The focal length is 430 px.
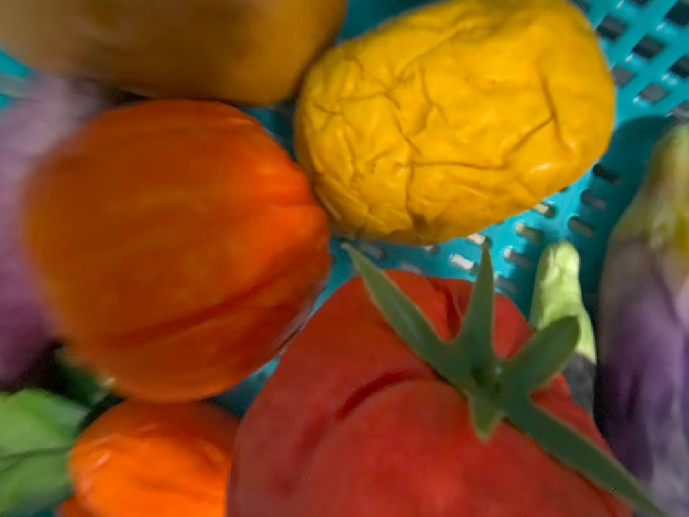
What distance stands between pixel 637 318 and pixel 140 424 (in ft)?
0.476

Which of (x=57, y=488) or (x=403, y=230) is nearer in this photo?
(x=403, y=230)

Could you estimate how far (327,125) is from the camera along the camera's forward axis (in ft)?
0.331

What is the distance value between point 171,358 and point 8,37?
7.5 cm

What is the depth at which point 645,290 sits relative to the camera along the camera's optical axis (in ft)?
0.346

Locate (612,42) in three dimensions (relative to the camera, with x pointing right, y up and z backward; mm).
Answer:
(70, 53, -102)

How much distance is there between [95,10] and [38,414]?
0.105 metres

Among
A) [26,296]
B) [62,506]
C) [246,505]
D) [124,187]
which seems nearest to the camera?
[246,505]

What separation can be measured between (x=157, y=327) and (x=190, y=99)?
50 mm

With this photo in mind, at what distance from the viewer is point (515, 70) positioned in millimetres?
89

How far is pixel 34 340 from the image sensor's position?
143mm

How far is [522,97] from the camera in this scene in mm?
89

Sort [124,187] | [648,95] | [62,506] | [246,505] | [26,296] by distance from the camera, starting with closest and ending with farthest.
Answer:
1. [246,505]
2. [124,187]
3. [648,95]
4. [26,296]
5. [62,506]

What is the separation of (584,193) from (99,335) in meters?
0.137

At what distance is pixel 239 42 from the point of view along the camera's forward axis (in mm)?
104

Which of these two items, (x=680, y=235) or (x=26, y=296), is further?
(x=26, y=296)

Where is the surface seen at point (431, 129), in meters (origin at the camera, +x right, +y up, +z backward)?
(0.020, 0.027, -0.095)

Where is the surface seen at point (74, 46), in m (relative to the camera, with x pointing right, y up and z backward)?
(-0.057, 0.043, -0.107)

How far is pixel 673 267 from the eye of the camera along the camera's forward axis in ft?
0.333

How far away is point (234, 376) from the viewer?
0.344 ft

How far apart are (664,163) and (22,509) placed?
0.214m

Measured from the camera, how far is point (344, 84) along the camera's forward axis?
0.098 metres

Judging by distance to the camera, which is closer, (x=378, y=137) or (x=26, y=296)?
(x=378, y=137)
